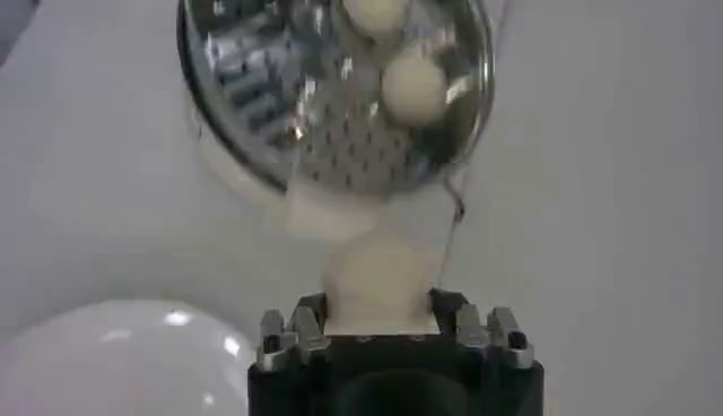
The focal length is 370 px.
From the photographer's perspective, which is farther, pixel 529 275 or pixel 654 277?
pixel 654 277

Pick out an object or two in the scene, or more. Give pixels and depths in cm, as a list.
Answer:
- steamer [281, 114]: 34.2 cm

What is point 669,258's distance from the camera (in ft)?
2.855

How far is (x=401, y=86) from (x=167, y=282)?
33.5 cm

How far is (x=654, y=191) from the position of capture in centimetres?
87.5

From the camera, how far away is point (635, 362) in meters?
0.781

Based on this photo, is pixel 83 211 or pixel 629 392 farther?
pixel 629 392

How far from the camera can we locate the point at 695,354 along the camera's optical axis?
2.897 ft

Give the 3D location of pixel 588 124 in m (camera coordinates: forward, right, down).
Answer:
(0.788, 0.483, -0.191)

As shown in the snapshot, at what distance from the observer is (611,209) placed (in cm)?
79.9

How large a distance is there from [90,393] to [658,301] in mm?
1060

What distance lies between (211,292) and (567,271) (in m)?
0.649

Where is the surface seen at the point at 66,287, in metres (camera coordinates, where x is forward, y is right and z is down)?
(0.371, -0.304, 0.076)

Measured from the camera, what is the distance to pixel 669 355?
2.742 ft

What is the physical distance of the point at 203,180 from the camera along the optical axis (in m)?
0.443

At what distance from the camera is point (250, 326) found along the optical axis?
450 mm

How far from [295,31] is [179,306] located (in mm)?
309

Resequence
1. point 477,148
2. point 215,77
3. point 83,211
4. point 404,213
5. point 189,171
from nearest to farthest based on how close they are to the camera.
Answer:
point 215,77, point 83,211, point 189,171, point 404,213, point 477,148
